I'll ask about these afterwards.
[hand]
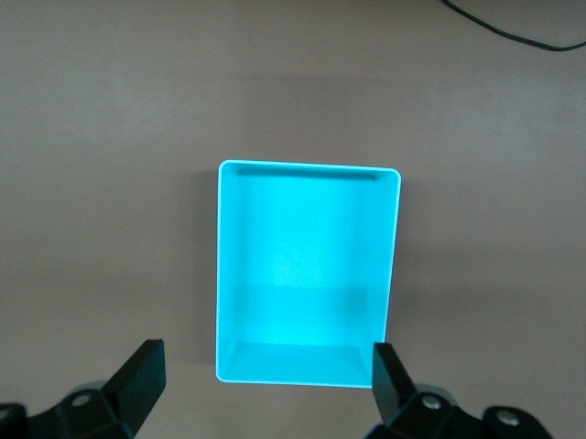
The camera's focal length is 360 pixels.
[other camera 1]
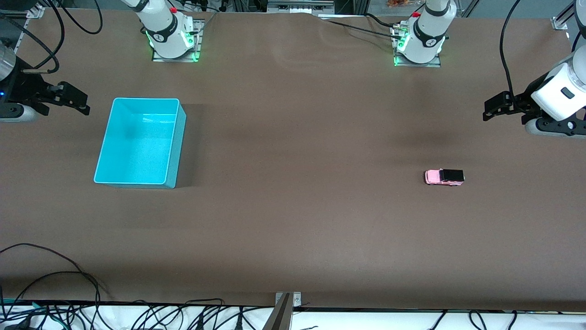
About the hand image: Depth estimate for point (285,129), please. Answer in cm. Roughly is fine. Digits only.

51

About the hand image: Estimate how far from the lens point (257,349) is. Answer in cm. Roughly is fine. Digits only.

55

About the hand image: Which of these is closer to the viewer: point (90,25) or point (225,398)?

point (90,25)

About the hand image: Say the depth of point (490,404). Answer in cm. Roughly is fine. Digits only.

58

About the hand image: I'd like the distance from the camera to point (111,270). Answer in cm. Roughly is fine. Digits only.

55

